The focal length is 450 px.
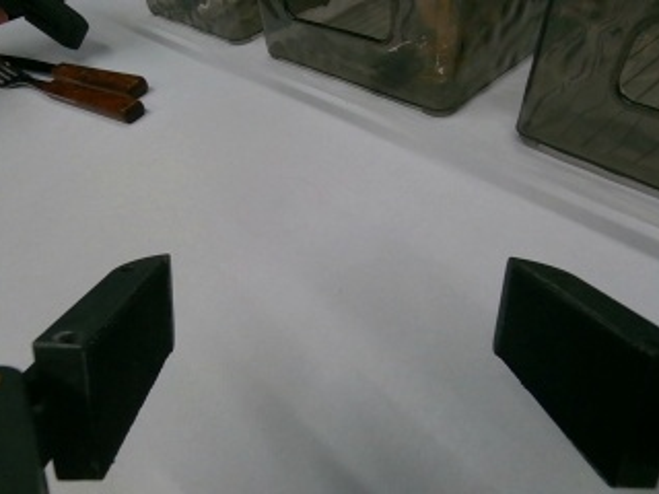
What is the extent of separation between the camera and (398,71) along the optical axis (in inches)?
9.27

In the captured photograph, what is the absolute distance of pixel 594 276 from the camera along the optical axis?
0.524ft

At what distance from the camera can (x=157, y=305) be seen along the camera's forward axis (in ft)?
0.272

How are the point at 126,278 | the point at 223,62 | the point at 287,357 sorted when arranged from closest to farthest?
1. the point at 126,278
2. the point at 287,357
3. the point at 223,62

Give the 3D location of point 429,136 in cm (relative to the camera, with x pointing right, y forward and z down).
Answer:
(4.8, 22.4, -5.4)

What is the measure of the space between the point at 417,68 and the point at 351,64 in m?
0.045

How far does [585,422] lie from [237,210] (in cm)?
15.8

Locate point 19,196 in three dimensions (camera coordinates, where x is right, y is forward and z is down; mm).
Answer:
(-172, 233, -28)

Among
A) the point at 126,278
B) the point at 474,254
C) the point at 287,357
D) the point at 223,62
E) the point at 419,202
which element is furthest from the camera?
the point at 223,62

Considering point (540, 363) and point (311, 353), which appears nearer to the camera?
point (540, 363)

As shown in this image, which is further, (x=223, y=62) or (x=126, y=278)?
(x=223, y=62)

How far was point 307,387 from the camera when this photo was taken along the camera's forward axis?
142mm

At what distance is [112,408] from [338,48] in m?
0.236

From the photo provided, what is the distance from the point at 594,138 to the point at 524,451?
0.130 metres

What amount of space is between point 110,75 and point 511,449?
0.319m

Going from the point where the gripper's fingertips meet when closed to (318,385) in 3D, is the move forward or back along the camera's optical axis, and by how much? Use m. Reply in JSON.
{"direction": "forward", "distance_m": 0.029}

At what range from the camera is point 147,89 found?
0.296 metres

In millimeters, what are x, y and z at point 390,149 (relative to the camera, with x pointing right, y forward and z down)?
(29, 221, -48)

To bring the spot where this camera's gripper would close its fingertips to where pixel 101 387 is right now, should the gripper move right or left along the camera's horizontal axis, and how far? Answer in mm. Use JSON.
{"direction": "left", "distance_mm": 32}

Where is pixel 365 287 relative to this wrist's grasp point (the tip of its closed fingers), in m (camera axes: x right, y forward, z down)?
(0.014, 0.054, 0.008)

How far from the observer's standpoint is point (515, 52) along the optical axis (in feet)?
0.822

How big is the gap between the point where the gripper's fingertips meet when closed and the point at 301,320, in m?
0.052

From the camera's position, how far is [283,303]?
16.5 centimetres

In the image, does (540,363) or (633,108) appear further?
(633,108)

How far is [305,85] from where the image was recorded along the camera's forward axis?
10.81 inches

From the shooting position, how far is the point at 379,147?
0.223 metres

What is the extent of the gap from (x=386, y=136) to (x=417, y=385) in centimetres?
13.2
